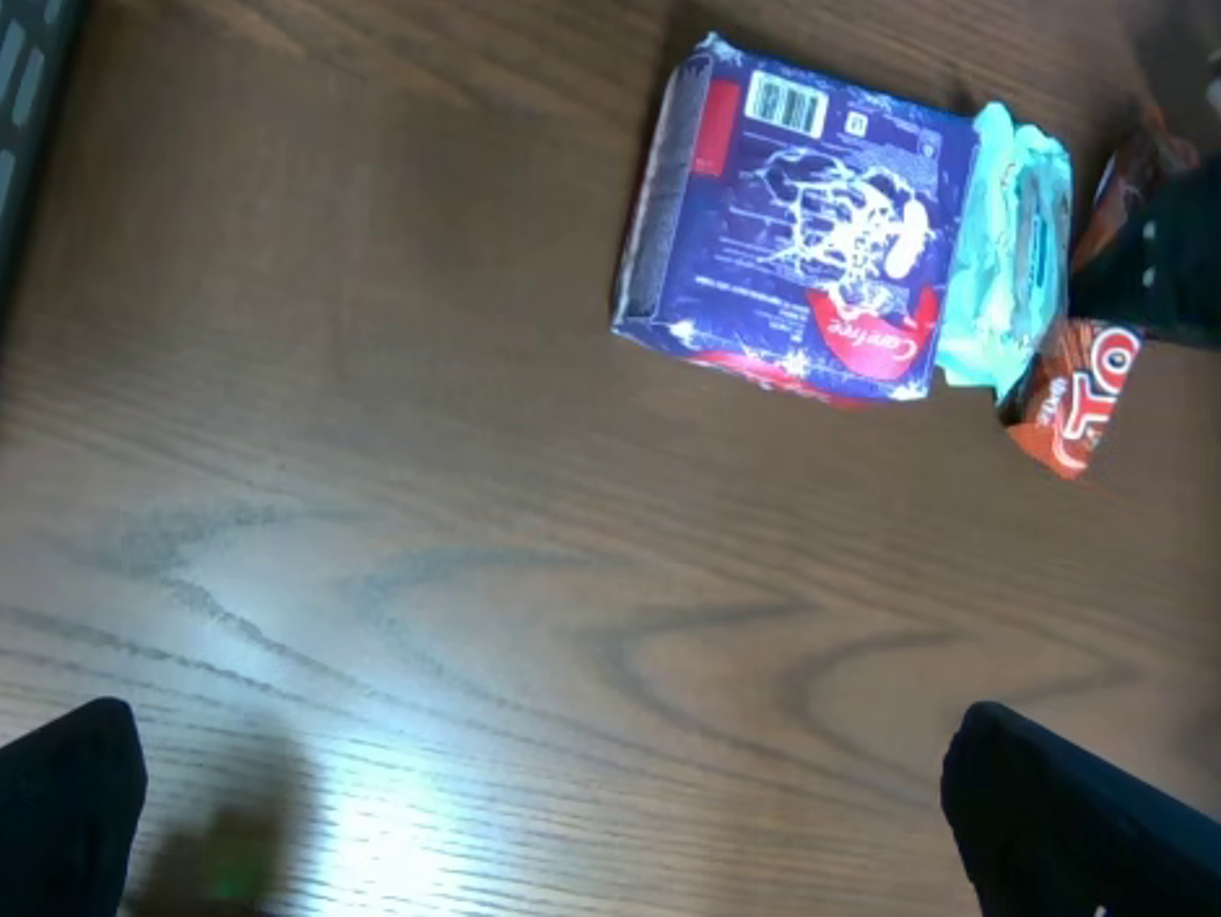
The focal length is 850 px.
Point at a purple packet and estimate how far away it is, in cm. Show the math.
Location: (791, 240)
Opposite edges: (642, 184), (949, 263)
Apparent span = sqrt((949 - 642)^2 + (263 - 184)^2) = 317 px
Real span ≈ 13.0 cm
Distance from the camera = focal length * real span / apparent span = 850 * 13.0 / 317 = 34.9 cm
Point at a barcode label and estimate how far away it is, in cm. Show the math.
Location: (785, 102)
Opposite edges: (750, 93), (825, 115)
Apparent span = sqrt((825 - 750)^2 + (115 - 93)^2) = 78 px
Real span ≈ 3.1 cm
Distance from the camera = focal length * real span / apparent span = 850 * 3.1 / 78 = 33.8 cm
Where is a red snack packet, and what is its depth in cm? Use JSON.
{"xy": [1058, 414], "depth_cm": 39.8}
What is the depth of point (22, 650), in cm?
34.5
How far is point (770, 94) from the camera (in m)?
0.327
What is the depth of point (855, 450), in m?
0.406
